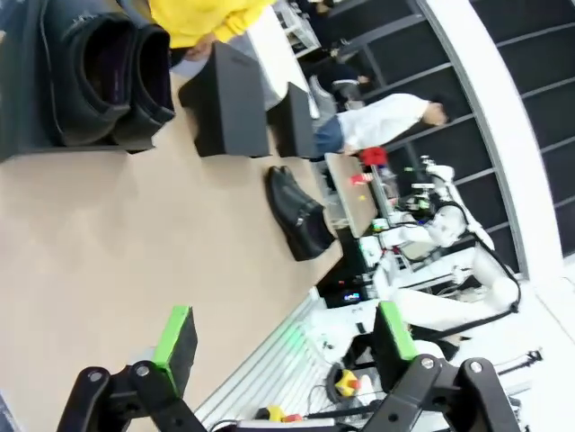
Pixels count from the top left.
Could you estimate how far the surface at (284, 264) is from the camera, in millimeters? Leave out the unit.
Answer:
807
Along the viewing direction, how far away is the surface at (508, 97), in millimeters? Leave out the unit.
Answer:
3343
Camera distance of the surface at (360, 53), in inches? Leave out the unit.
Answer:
167.2
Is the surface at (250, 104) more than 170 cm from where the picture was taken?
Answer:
No
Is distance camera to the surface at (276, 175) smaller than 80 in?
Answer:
Yes
